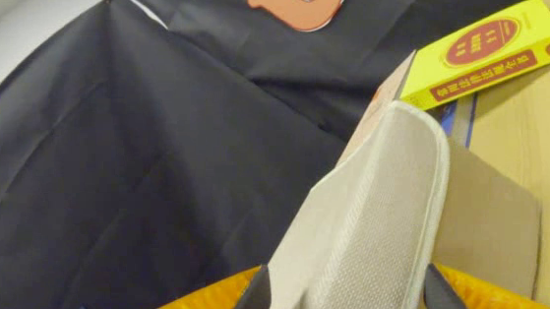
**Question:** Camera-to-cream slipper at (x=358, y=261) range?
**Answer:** 5.1 in, roughly.

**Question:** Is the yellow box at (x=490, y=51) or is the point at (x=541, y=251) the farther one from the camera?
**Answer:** I'd go with the yellow box at (x=490, y=51).

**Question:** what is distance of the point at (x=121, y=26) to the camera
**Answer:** Close to 42.9 in.

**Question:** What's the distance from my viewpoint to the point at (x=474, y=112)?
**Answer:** Depth: 16.9 in.

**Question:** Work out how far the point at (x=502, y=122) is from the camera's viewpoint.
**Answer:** Estimated at 14.4 in.

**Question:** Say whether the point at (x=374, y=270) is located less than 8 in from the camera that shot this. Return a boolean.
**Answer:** true

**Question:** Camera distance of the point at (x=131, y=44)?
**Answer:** I'd estimate 42.5 in.

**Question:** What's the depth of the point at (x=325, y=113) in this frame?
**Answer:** That's 42.5 in.

